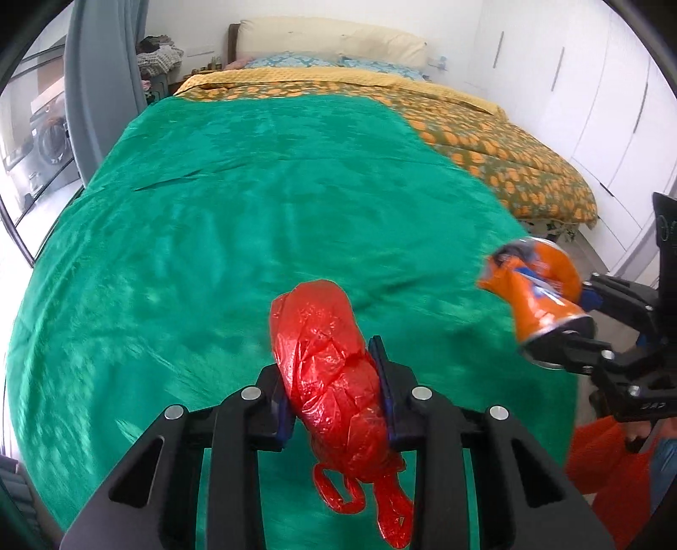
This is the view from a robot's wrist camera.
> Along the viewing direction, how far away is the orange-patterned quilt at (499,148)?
The depth is 580mm.
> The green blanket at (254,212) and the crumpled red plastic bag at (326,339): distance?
Straight line: 193mm.
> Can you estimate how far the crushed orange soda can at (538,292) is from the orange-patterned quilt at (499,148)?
Looks like 723mm.
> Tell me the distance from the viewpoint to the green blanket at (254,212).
Roughly 238mm.
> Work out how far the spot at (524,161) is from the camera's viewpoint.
603mm from the camera.
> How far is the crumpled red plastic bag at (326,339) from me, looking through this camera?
Looks like 85mm.
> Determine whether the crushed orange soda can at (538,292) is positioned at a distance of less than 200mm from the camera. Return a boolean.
true
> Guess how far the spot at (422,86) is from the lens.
The depth is 1001mm.
